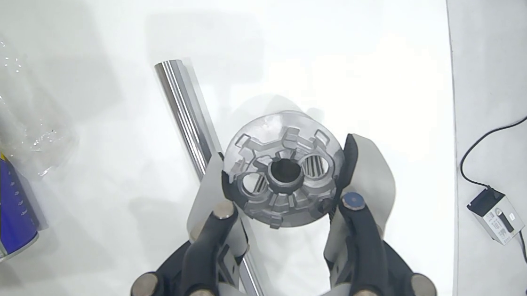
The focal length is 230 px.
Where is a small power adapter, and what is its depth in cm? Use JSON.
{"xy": [495, 218], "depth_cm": 83.0}
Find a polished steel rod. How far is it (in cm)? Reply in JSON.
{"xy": [185, 106], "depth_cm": 14.0}
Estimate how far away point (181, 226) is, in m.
0.174
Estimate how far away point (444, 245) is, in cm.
20.4
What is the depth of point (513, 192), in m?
0.897
